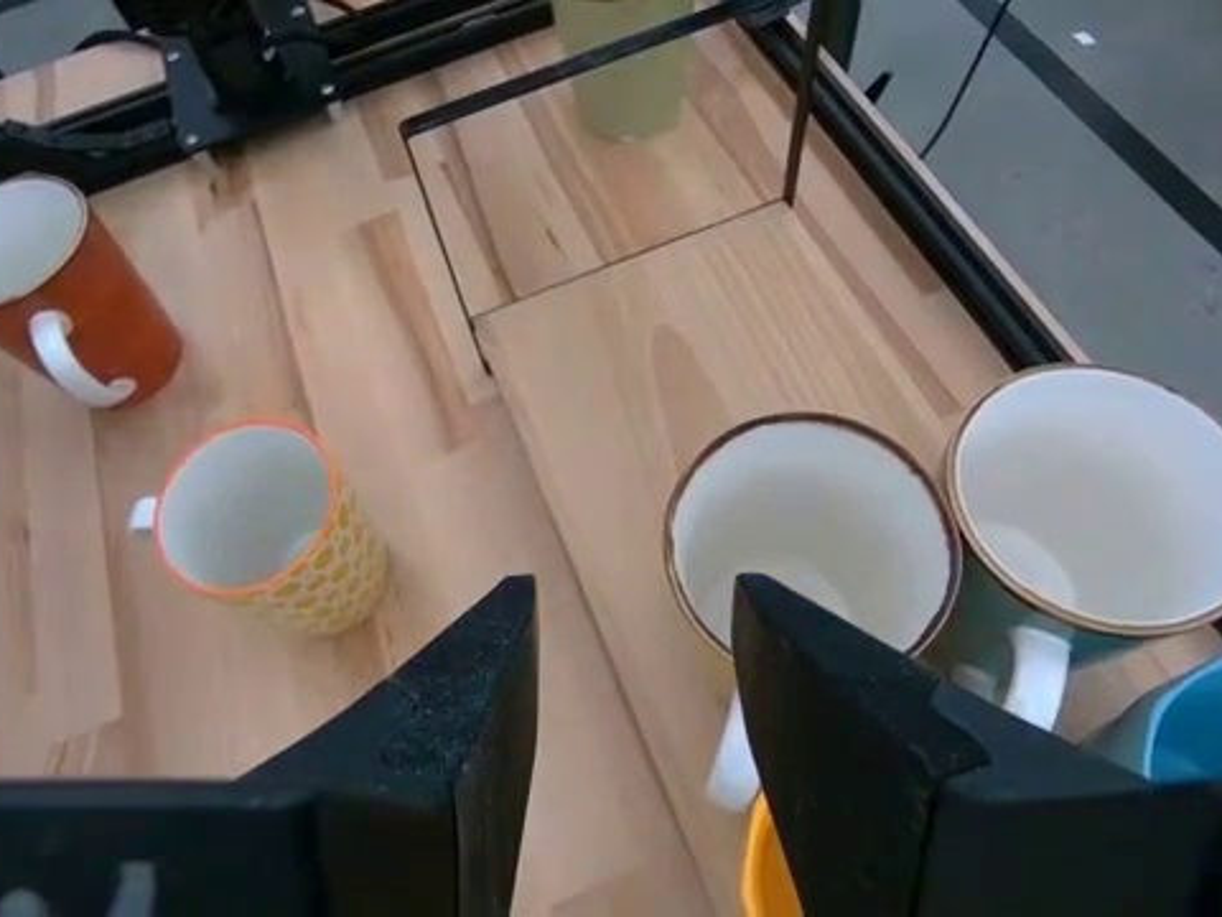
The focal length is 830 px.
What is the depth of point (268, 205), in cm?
60.3
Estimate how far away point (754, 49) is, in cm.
61.7
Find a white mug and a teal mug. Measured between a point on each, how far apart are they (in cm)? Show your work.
White mug: at (808, 508), depth ≈ 27.8 cm
Teal mug: at (1108, 497), depth ≈ 26.4 cm
Gap across the image ≈ 9.3 cm
Depth gap = 27.8 - 26.4 = 1.4 cm
Distance = √(gap across the image² + depth gap²) = √(9.3² + 1.4²) = 9.4 cm
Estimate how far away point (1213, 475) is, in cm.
26.2
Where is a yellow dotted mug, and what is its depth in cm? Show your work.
Position in the image: (271, 543)
Edges: (191, 450), (362, 621)
Span in the image = √((362 - 191)² + (621 - 450)²) = 242 px
True span ≈ 12.0 cm
Distance = focal length × true span / span in the image = 830 × 12.0 / 242 = 41.2 cm
